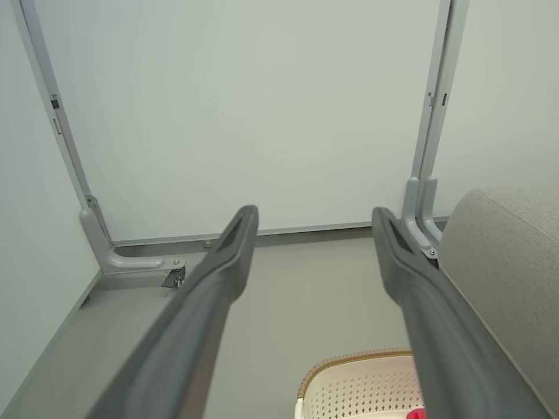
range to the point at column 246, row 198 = 87.8 centimeters.
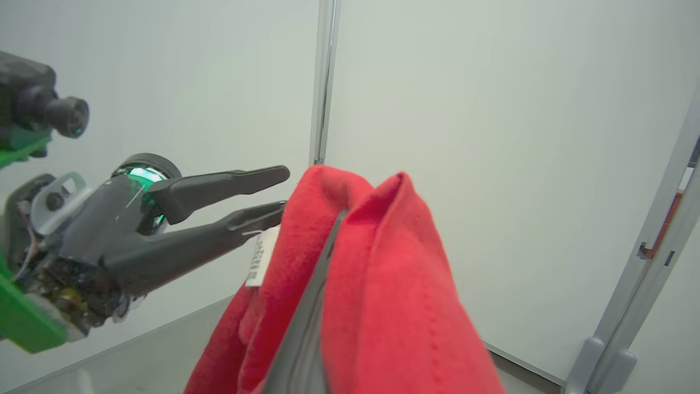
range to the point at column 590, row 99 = 59.0 centimeters.
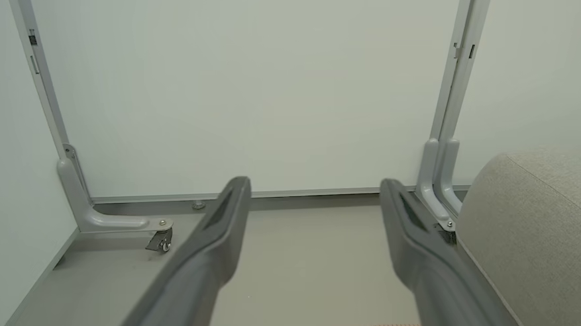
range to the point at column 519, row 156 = 60.1 centimeters.
